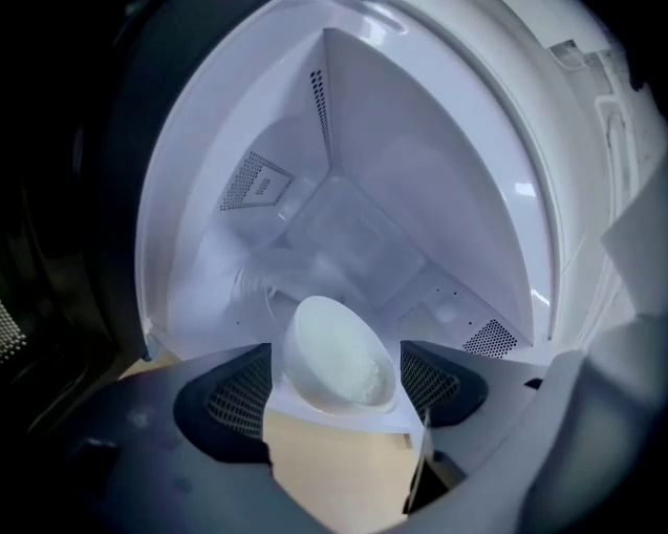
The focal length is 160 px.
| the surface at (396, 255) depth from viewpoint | 31.9 centimeters |
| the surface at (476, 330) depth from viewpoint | 15.8 centimeters |
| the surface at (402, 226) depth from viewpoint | 27.5 centimeters |
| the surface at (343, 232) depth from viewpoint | 30.3 centimeters |
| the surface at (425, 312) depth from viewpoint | 25.6 centimeters |
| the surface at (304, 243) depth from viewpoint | 30.3 centimeters |
